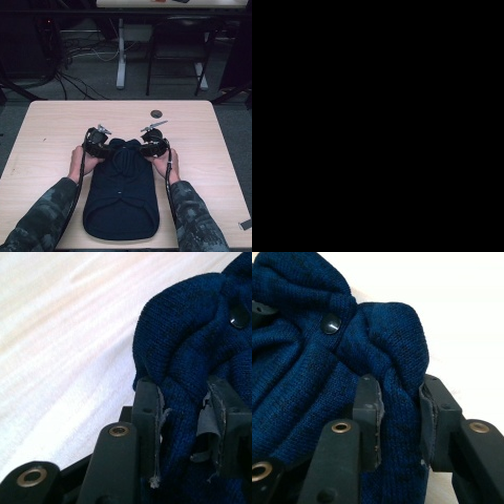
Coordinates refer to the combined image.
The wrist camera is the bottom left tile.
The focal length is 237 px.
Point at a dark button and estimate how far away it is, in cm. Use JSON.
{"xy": [239, 315], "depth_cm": 9.6}
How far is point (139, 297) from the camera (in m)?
0.163
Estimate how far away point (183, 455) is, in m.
0.080
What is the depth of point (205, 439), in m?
0.087
